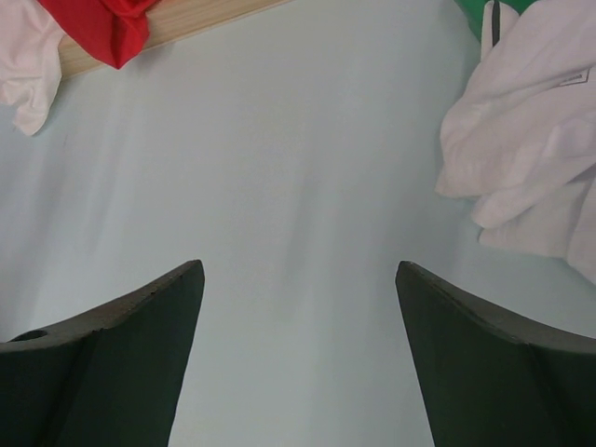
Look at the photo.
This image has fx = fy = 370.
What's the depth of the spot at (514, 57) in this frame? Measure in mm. 217 mm
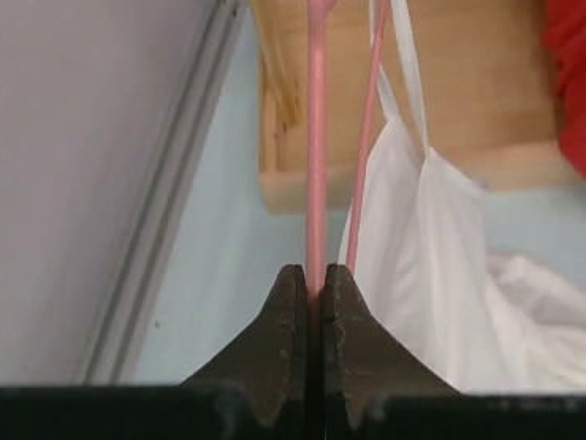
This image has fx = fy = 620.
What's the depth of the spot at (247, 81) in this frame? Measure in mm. 656 mm
